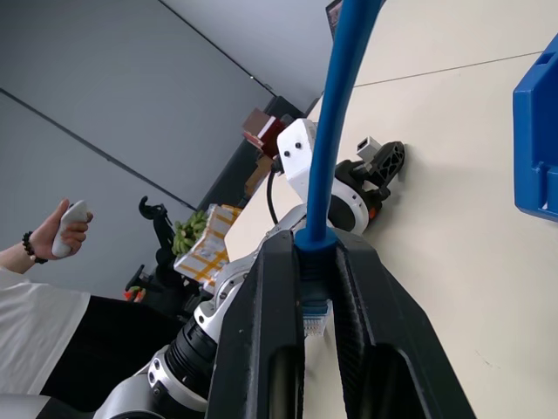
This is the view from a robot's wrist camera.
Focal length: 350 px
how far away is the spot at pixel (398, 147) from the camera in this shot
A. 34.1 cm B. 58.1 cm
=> A. 34.1 cm
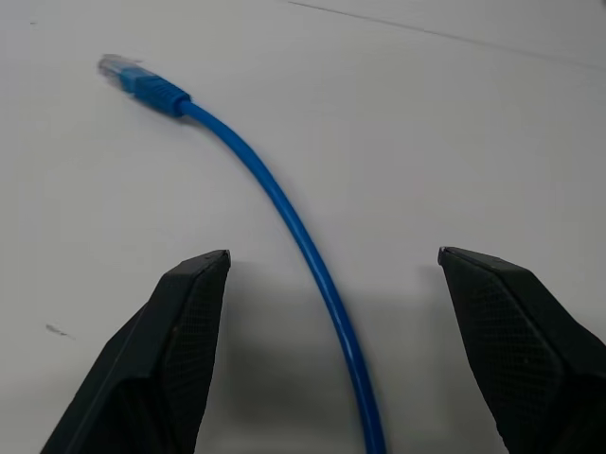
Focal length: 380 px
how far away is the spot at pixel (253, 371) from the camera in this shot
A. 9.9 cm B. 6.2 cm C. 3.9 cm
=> A. 9.9 cm
